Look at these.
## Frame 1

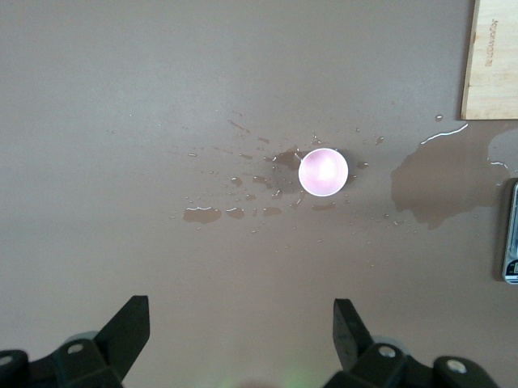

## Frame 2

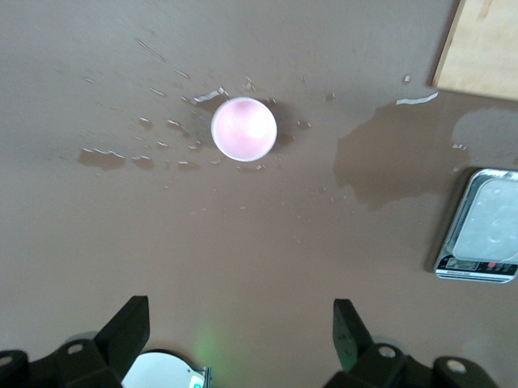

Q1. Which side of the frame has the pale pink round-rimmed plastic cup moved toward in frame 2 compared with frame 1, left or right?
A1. left

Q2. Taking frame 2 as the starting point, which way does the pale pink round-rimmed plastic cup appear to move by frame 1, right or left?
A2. right

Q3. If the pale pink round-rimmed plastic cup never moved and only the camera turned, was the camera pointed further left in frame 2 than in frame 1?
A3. no

